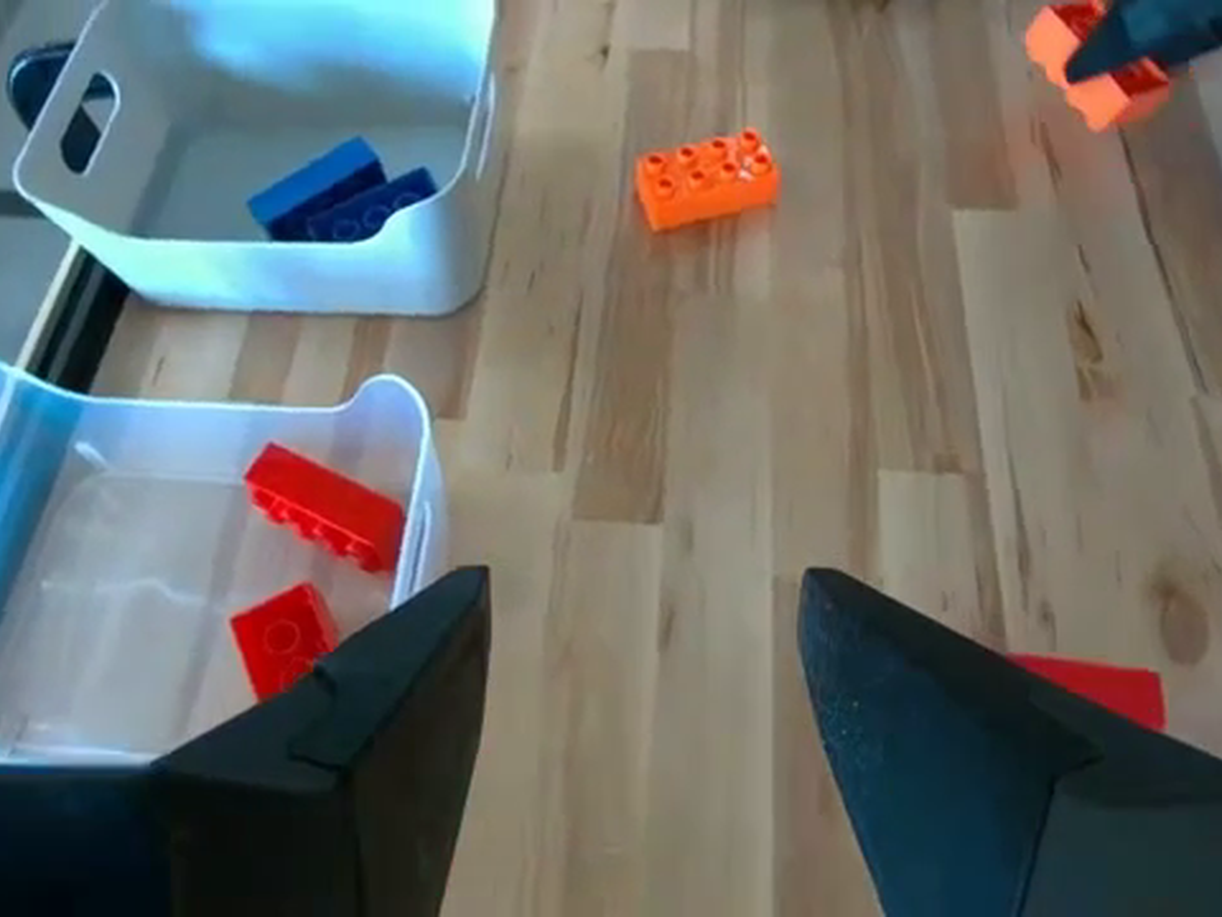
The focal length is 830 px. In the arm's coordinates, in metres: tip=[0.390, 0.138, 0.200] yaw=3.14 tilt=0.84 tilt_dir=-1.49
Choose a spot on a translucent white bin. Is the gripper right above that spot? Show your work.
Translucent white bin: at (49, 653)
Going straight down, the gripper lands at: (670, 791)
Gap right in the picture ≈ -0.244 m
Gap up in the picture ≈ 0.054 m
Picture right, in the arm's axes = (cos(yaw), sin(yaw)) = (cos(3.14), sin(3.14)) = (-1.000, 0.002)
Picture up, in the arm's axes = (-sin(yaw), cos(yaw)) = (-0.002, -1.000)
Move = gap right * picture right + gap up * picture up = -0.244 * (-1.000, 0.002) + 0.054 * (-0.002, -1.000) = (0.244, -0.054) m
Target = tip + move = (0.390, 0.138) + (0.244, -0.054) = (0.634, 0.084) m
Distance to move = sqrt(0.244^2 + (-0.054)^2) = 0.250 m
Lined up (within 0.02 m)? 0.250 >= 0.02, so no
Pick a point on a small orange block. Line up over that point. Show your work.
Small orange block: at (711, 179)
Going straight down, the gripper lands at: (670, 791)
Gap right in the picture ≈ 0.034 m
Gap up in the picture ≈ 0.267 m
Picture right, in the arm's axes = (cos(yaw), sin(yaw)) = (cos(3.14), sin(3.14)) = (-1.000, 0.002)
Picture up, in the arm's axes = (-sin(yaw), cos(yaw)) = (-0.002, -1.000)
Move = gap right * picture right + gap up * picture up = 0.034 * (-1.000, 0.002) + 0.267 * (-0.002, -1.000) = (-0.035, -0.267) m
Target = tip + move = (0.390, 0.138) + (-0.035, -0.267) = (0.355, -0.129) m
Distance to move = sqrt((-0.035)^2 + (-0.267)^2) = 0.269 m
Already lined up (within 0.02 m)? 0.269 >= 0.02, so no
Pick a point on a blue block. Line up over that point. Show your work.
Blue block: at (342, 174)
Going straight down, the gripper lands at: (670, 791)
Gap right in the picture ≈ -0.139 m
Gap up in the picture ≈ 0.269 m
Picture right, in the arm's axes = (cos(yaw), sin(yaw)) = (cos(3.14), sin(3.14)) = (-1.000, 0.002)
Picture up, in the arm's axes = (-sin(yaw), cos(yaw)) = (-0.002, -1.000)
Move = gap right * picture right + gap up * picture up = -0.139 * (-1.000, 0.002) + 0.269 * (-0.002, -1.000) = (0.138, -0.269) m
Target = tip + move = (0.390, 0.138) + (0.138, -0.269) = (0.528, -0.131) m
Distance to move = sqrt(0.138^2 + (-0.269)^2) = 0.302 m
Already lined up (within 0.02 m)? 0.302 >= 0.02, so no
